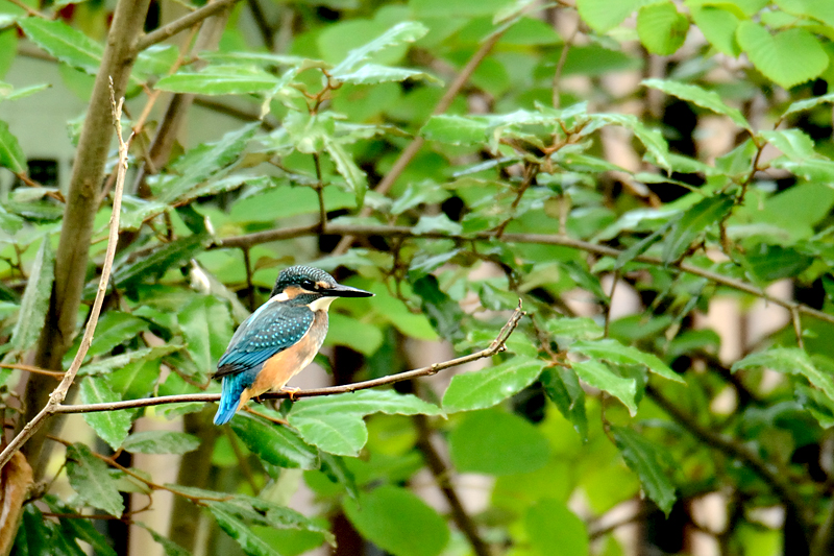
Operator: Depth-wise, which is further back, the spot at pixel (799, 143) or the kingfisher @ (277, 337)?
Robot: spot at pixel (799, 143)
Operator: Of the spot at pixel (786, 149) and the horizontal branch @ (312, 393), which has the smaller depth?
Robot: horizontal branch @ (312, 393)
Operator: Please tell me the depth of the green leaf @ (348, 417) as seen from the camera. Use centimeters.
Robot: 99.1
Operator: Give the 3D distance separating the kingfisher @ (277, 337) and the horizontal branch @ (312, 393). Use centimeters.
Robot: 10.1
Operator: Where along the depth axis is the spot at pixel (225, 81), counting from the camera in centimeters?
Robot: 105.0
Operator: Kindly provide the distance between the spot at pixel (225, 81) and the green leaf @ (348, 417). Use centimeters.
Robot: 30.1
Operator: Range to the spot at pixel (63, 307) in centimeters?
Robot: 106.2
